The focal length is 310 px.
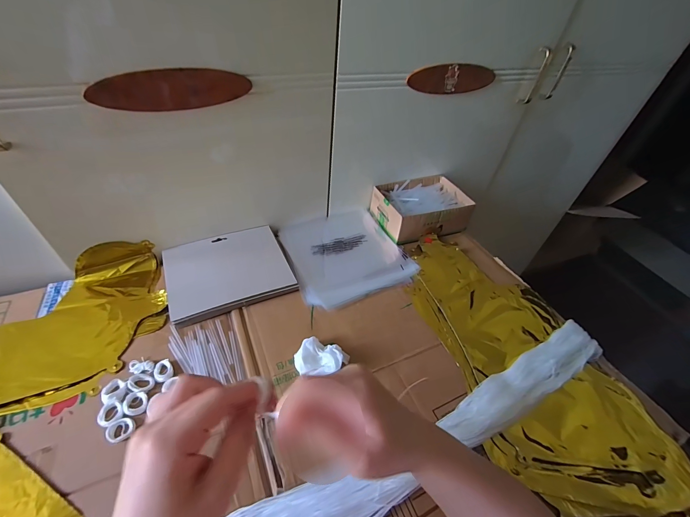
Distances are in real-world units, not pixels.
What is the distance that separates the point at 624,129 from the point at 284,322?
115.4 centimetres

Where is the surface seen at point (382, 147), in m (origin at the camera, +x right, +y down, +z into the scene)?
(0.091, -0.269, 0.749)

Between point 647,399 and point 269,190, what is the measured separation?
2.519 feet

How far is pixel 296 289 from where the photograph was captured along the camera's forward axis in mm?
526

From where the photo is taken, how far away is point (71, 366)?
0.412 m

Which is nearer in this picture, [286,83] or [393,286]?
[393,286]

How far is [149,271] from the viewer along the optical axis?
0.537 meters

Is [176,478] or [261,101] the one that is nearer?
[176,478]

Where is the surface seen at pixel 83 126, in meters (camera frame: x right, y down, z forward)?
(-0.431, -0.217, 0.510)

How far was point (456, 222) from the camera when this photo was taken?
66.0 centimetres

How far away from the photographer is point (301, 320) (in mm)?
493

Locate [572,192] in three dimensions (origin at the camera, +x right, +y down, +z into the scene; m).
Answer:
(0.845, -0.244, 1.150)

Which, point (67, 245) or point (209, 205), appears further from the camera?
point (209, 205)

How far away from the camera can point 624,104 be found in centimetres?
92.4

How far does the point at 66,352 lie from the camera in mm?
423

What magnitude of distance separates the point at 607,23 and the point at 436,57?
624mm

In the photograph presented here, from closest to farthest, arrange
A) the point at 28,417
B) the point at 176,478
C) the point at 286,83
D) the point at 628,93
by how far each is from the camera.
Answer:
1. the point at 176,478
2. the point at 28,417
3. the point at 286,83
4. the point at 628,93

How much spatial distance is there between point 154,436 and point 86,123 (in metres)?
0.574

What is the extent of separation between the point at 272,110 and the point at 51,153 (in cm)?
38.5

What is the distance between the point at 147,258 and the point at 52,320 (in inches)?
6.00

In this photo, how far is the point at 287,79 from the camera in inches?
25.27

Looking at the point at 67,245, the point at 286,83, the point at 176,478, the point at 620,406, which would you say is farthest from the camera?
the point at 286,83

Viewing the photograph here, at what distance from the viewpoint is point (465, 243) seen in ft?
2.214
